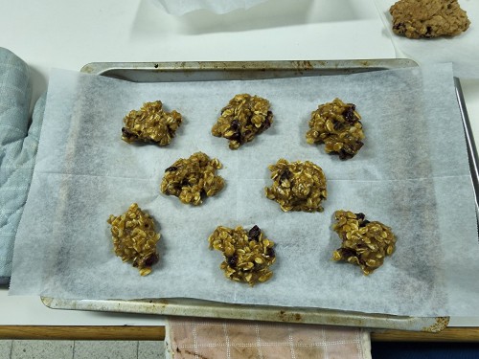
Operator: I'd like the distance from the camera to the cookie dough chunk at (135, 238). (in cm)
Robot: It's about 70.8 centimeters away.
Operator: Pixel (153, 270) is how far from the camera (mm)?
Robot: Around 721 millimeters.
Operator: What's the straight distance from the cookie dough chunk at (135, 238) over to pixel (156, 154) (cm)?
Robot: Best guess: 11.5 centimeters.
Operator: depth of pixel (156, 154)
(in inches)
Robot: I'd say 30.8 inches.
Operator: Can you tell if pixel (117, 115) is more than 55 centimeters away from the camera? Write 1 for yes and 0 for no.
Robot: 1
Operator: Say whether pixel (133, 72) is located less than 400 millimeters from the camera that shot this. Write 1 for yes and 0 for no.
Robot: 0
